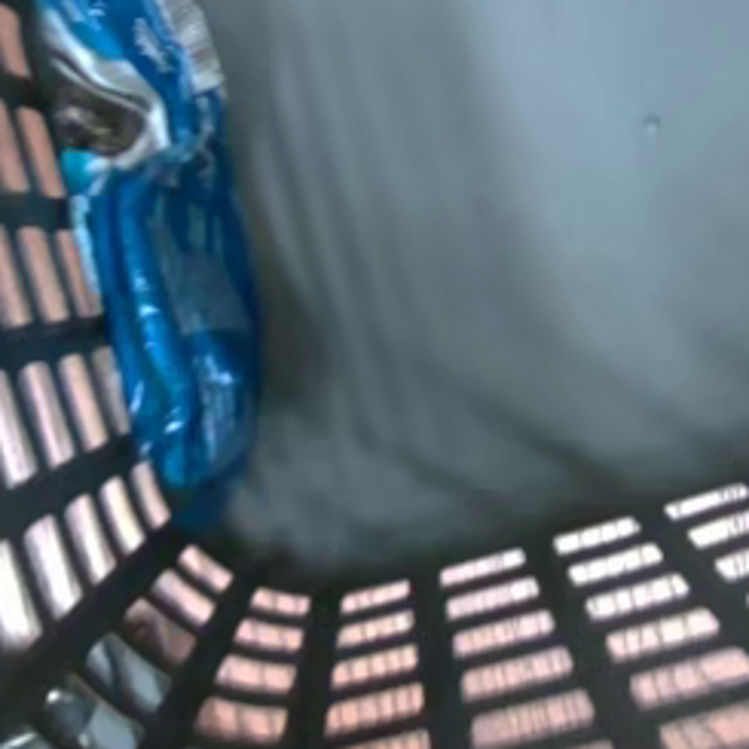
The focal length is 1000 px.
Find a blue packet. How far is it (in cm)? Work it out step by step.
Position in the image: (145, 221)
Edges: (67, 201), (231, 166)
Span in pixels = sqrt((231 - 67)^2 + (201 - 166)^2) = 168 px
Physical span ≈ 4.8 cm
Distance from the camera = focal length * physical span / span in pixels = 1000 * 4.8 / 168 = 28.6 cm
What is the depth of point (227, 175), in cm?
30.0
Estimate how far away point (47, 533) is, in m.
0.23
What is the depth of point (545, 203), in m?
0.32
